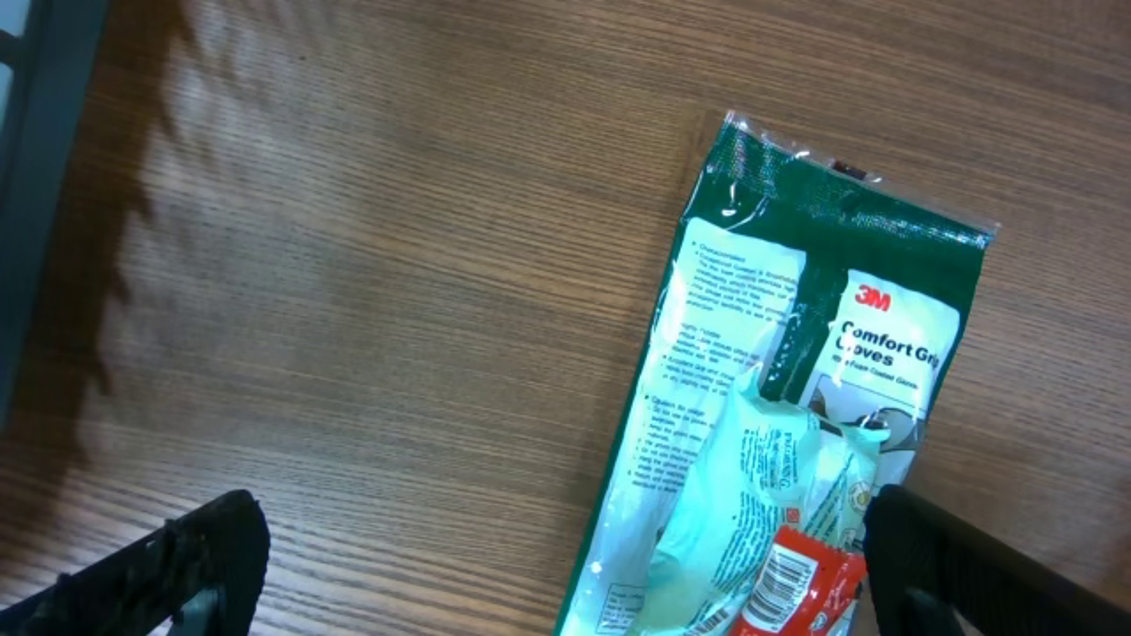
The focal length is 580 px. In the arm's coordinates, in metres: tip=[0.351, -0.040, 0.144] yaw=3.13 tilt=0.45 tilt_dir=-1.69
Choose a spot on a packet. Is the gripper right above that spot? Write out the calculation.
Packet: at (799, 244)
Where the gripper would land: (544, 395)
Gap right in the picture ≈ 0.107 m
Gap up in the picture ≈ 0.066 m
Picture right, in the arm's axes = (cos(yaw), sin(yaw)) = (cos(3.13), sin(3.13)) = (-1.000, 0.012)
Picture up, in the arm's axes = (-sin(yaw), cos(yaw)) = (-0.012, -1.000)
Move = gap right × picture right + gap up × picture up = 0.107 × (-1.000, 0.012) + 0.066 × (-0.012, -1.000) = (-0.108, -0.065) m
New position = tip + move = (0.351, -0.040) + (-0.108, -0.065) = (0.243, -0.105) m
Length of the move = √((-0.108)² + (-0.065)²) = 0.126 m
Lined up (within 0.02 m)? 0.126 ≥ 0.02, so no
